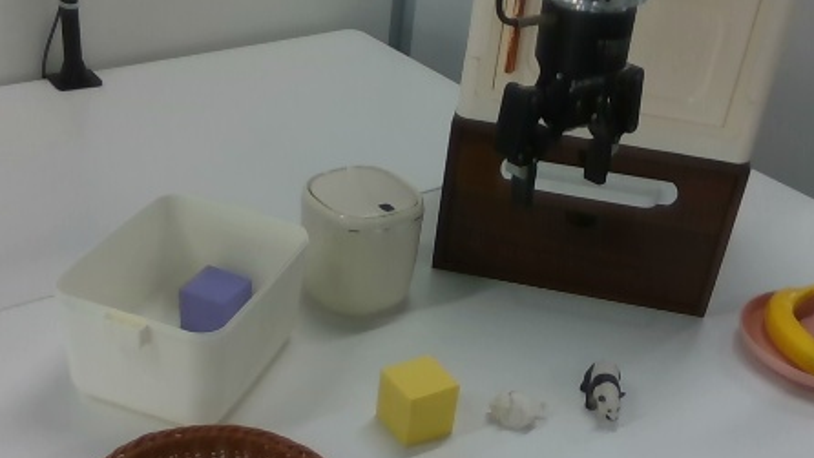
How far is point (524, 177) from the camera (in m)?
0.92
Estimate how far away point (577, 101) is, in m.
0.90
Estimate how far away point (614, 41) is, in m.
0.87
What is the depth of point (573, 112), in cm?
90.3
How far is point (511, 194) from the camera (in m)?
0.94
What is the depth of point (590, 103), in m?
0.92
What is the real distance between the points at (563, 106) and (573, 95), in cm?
1.2
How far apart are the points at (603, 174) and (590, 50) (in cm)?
14.3
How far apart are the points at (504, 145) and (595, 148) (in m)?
0.12
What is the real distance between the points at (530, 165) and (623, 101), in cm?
11.7
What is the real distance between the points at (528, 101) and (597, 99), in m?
0.07
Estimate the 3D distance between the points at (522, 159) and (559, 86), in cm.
6.5
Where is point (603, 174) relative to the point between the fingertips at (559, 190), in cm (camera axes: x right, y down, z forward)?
4.0, -1.6, 1.1
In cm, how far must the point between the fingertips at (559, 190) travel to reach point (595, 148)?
5.2
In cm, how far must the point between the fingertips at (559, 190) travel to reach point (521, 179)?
6.1
